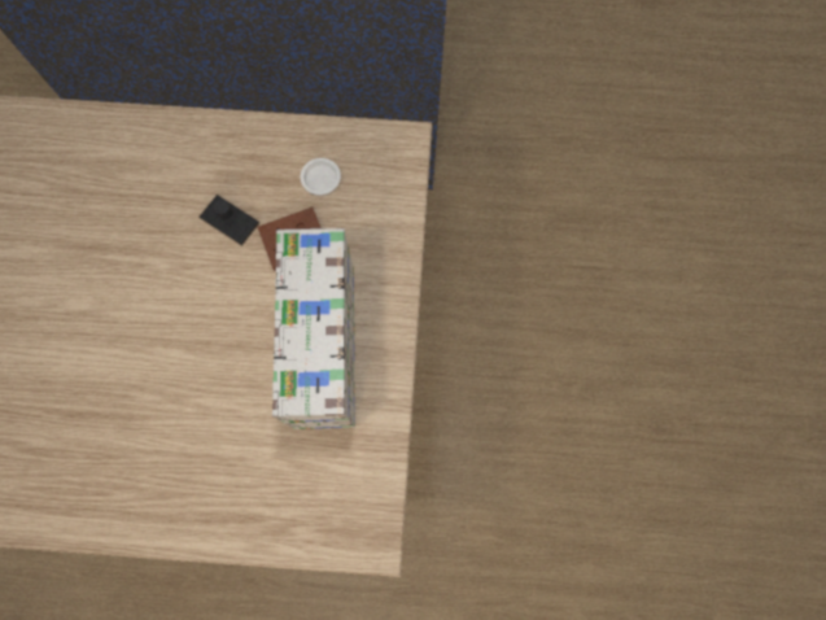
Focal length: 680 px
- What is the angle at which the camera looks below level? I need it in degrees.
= 75
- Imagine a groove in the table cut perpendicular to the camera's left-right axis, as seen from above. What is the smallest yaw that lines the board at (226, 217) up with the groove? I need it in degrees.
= 57
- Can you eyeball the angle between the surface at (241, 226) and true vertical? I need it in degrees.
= 90
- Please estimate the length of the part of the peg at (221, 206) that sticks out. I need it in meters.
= 0.019
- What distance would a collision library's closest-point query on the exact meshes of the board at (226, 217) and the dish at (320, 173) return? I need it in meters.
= 0.074
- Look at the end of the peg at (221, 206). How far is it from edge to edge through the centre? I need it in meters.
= 0.020
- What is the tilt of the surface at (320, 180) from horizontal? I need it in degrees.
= 0
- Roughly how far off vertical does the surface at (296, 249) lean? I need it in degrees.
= 90
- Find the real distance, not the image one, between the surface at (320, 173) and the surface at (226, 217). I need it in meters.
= 0.137
